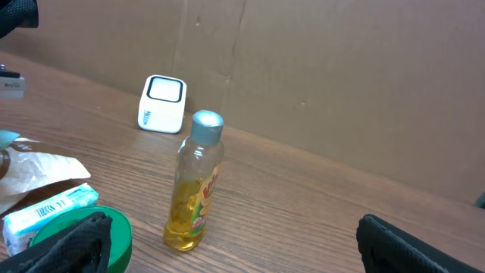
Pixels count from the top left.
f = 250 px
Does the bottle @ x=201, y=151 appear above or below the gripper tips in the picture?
above
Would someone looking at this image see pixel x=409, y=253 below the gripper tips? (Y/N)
Y
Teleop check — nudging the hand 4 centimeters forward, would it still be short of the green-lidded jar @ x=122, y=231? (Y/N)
Y
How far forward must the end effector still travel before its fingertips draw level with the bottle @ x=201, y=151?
13.9 centimeters
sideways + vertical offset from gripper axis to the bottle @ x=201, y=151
3.9 centimeters left; 4.2 centimeters down
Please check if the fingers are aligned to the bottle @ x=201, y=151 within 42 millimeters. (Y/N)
N
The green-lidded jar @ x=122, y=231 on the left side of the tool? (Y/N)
Y
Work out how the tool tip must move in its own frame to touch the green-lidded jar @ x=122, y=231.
9.4 centimeters left; 7.9 centimeters down; 7.2 centimeters forward
